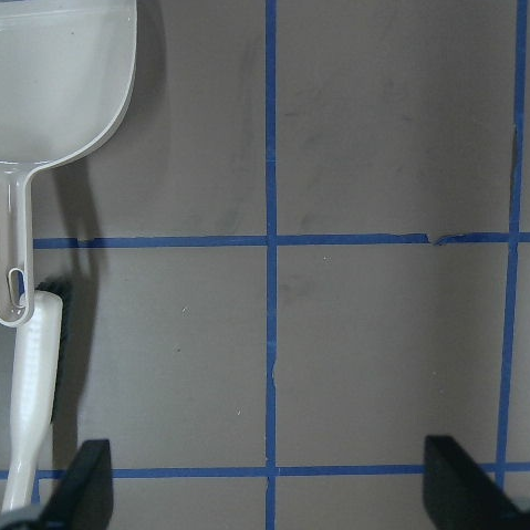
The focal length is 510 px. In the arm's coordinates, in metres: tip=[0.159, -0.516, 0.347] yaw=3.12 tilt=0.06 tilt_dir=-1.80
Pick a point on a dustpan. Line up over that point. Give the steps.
Dustpan: pixel (2, 92)
Going straight down, the gripper lands at: (239, 308)
Error right in the image ≈ -0.217 m
Error up in the image ≈ 0.211 m
Image right, in the arm's axes = (cos(yaw), sin(yaw)) = (cos(3.12), sin(3.12)) = (-1.000, 0.022)
Image up, in the arm's axes = (-sin(yaw), cos(yaw)) = (-0.022, -1.000)
Move = error right * image right + error up * image up = -0.217 * (-1.000, 0.022) + 0.211 * (-0.022, -1.000) = (0.212, -0.216) m
New position = tip + move = (0.159, -0.516) + (0.212, -0.216) = (0.371, -0.732) m
Distance to move = sqrt(0.212^2 + (-0.216)^2) = 0.303 m
Already lined up (within 0.02 m)? 0.303 >= 0.02, so no
